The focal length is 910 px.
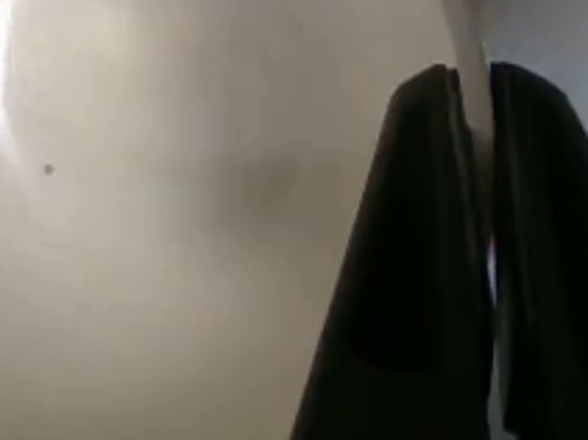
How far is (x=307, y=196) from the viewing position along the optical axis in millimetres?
183

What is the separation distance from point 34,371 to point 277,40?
85 millimetres

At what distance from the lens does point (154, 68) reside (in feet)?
0.639

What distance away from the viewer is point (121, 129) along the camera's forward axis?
0.201 metres

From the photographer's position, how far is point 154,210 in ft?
0.663

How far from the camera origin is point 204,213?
0.198m

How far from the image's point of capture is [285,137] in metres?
0.185

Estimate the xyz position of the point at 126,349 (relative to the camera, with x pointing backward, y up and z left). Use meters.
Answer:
(-0.199, -0.026, 0.034)

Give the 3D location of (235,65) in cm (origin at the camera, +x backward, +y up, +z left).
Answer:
(-18.7, 3.2, 1.1)

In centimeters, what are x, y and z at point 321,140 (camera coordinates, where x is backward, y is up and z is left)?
(-17.9, 1.6, -0.6)

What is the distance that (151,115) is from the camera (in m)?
0.198

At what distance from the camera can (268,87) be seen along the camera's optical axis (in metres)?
0.184

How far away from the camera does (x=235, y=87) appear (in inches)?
7.41
